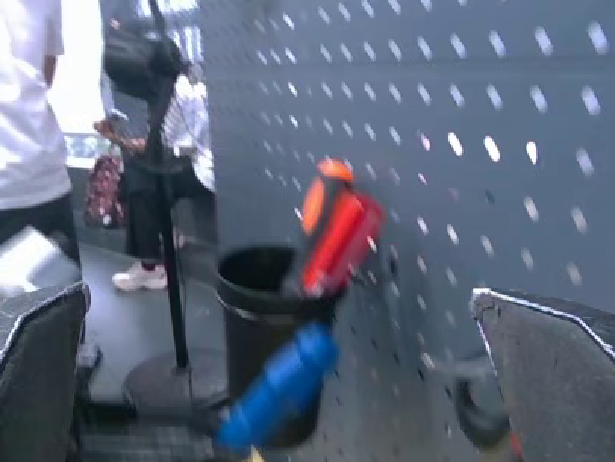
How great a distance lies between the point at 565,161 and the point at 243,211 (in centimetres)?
36.0

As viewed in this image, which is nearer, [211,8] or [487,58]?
[487,58]

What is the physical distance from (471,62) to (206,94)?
0.36m

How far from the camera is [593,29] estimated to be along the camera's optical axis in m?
0.24

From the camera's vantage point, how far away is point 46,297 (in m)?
0.09

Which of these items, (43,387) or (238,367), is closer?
(43,387)

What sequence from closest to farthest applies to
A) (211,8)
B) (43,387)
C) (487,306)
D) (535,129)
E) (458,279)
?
(43,387), (487,306), (535,129), (458,279), (211,8)

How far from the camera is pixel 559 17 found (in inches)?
9.92

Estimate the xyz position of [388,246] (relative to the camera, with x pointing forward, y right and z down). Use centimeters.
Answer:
(38.6, 5.0, 1.0)

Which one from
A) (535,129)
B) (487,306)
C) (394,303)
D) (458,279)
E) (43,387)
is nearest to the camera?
(43,387)

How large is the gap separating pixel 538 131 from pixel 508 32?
0.149 ft

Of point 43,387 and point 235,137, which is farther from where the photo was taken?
point 235,137

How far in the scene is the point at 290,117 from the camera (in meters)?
0.46

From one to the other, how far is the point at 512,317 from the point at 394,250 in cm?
28.4

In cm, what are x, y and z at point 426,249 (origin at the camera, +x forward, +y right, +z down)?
(35.8, 6.8, 1.1)

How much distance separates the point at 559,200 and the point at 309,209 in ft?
0.51

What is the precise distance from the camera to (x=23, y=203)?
1.09m

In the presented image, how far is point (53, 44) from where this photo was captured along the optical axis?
46.52 inches

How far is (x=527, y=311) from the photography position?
0.10 m

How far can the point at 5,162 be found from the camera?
1048 millimetres

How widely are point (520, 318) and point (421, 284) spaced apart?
10.79 inches

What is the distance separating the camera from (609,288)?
0.26 metres

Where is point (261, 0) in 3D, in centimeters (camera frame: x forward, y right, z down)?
(46.4, -3.6, -17.9)
